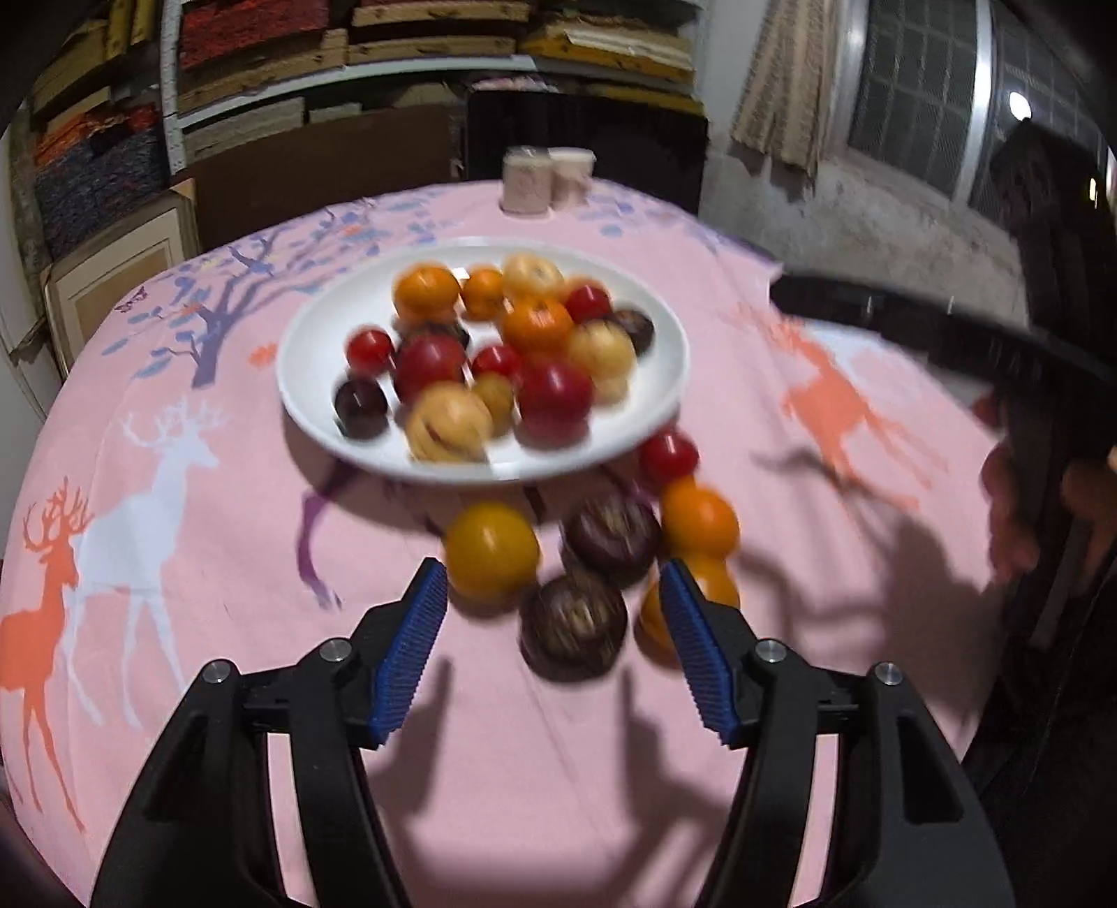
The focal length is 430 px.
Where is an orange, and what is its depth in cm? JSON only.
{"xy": [700, 521], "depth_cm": 16.8}
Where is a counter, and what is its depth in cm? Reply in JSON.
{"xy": [210, 559], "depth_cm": 15.8}
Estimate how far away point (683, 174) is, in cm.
142.7
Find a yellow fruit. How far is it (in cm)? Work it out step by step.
Location: (491, 550)
Opposite edges: (481, 502), (502, 601)
Size in pixels = √((502 - 481)² + (601 - 502)²) = 101 px
Physical size ≈ 3.8 cm
Depth = focal length × physical size / size in pixels = 430 × 3.8 / 101 = 16.2 cm
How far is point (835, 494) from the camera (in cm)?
21.3
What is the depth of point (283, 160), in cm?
83.6
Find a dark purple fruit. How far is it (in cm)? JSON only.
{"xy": [573, 626], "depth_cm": 14.3}
